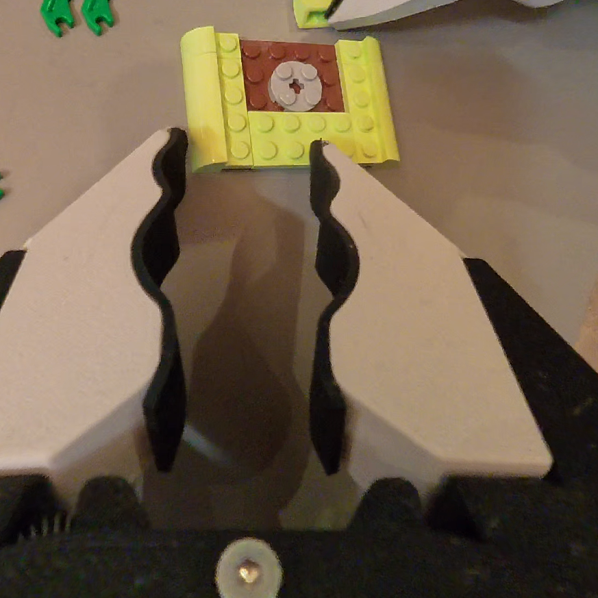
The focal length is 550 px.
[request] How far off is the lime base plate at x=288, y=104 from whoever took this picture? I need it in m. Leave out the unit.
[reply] 0.151
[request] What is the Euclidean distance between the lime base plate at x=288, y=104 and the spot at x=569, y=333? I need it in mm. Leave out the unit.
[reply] 116
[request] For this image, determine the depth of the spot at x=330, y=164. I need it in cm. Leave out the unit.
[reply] 11.8
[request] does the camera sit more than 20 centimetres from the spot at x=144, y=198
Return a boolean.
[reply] False
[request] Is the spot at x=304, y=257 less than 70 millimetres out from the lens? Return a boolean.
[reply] False
